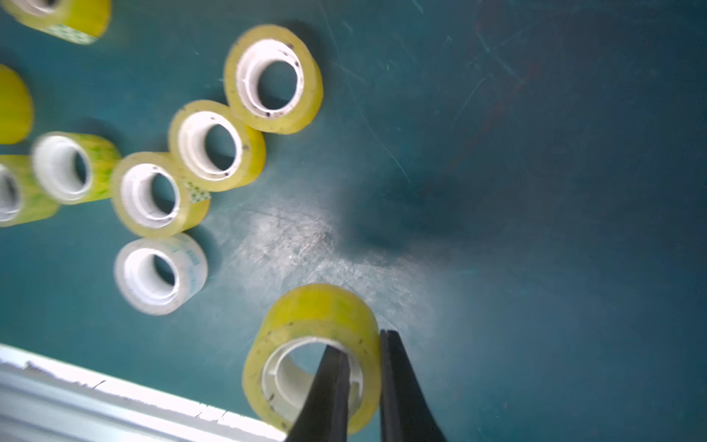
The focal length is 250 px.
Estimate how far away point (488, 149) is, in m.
0.142
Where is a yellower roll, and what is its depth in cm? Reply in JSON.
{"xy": [74, 20], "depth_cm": 13.6}
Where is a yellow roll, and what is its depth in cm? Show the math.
Position in the image: (202, 114)
Edges: (189, 179), (237, 118)
Span in the image = sqrt((237 - 189)^2 + (179 - 118)^2) = 78 px
Physical span: about 4.3 cm
Distance = focal length * physical span / span in the image = 250 * 4.3 / 78 = 13.8 cm
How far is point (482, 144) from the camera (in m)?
0.142
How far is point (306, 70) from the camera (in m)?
0.129
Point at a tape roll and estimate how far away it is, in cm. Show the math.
Position in the image: (268, 43)
Edges: (225, 86), (320, 73)
Span in the image = sqrt((320 - 225)^2 + (86 - 73)^2) = 96 px
Physical span: about 5.1 cm
Distance = focal length * physical span / span in the image = 250 * 5.1 / 96 = 13.3 cm
